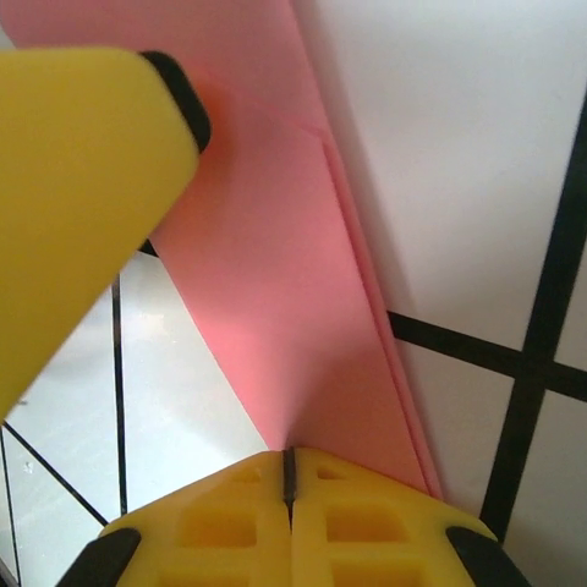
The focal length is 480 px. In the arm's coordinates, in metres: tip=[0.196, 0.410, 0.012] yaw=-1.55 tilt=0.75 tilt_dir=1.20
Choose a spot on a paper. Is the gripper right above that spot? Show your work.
Paper: at (281, 307)
Spot straight below the gripper: (301, 470)
Offset right in the picture ≈ 0.000 m
Offset up in the picture ≈ 0.034 m
Picture right, in the arm's axes = (cos(yaw), sin(yaw)) = (cos(-1.55), sin(-1.55)) = (0.021, -1.000)
Picture up, in the arm's axes = (-sin(yaw), cos(yaw)) = (1.000, 0.021)
Move = offset right × picture right + offset up × picture up = 0.000 × (0.021, -1.000) + 0.034 × (1.000, 0.021) = (0.034, 0.001) m
Goal = tip + move = (0.196, 0.410) + (0.034, 0.001) = (0.230, 0.411) m
Distance to move = √(0.034² + 0.001²) = 0.034 m
Lined up (within 0.02 m)? 0.034 ≥ 0.02, so no
